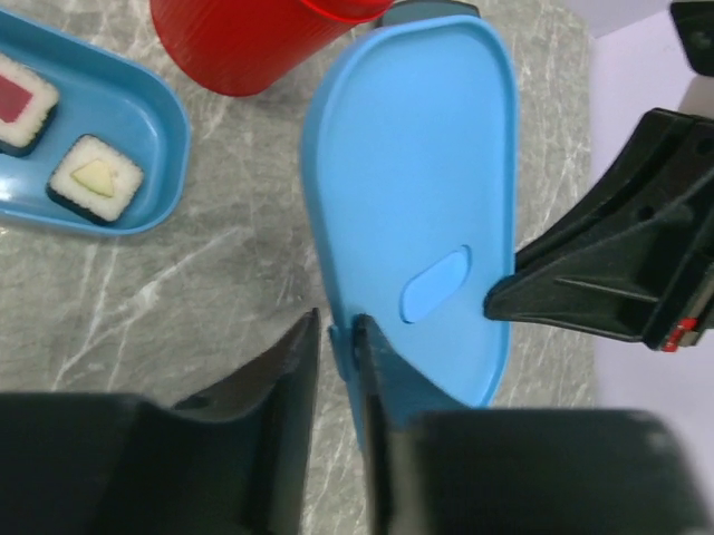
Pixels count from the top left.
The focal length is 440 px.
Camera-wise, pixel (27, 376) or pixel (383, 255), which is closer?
Pixel (383, 255)

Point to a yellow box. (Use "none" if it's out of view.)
none

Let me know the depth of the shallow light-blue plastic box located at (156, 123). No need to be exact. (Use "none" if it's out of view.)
0.29 meters

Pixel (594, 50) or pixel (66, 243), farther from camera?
Pixel (594, 50)

